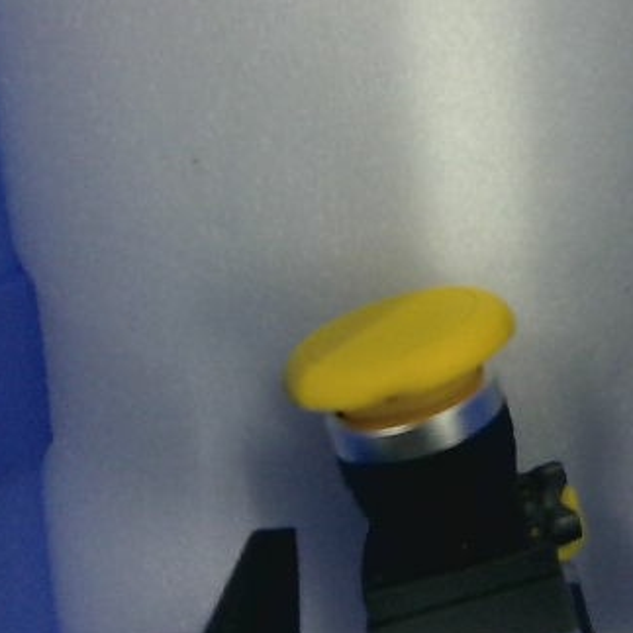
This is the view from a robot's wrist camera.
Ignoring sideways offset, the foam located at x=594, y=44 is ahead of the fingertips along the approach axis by 14 mm.
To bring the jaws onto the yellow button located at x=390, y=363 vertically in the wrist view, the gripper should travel 39 mm up.
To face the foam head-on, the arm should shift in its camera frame up.
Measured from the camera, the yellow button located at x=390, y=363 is 142 mm away.
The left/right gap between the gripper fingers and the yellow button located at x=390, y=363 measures 21 mm to the left.
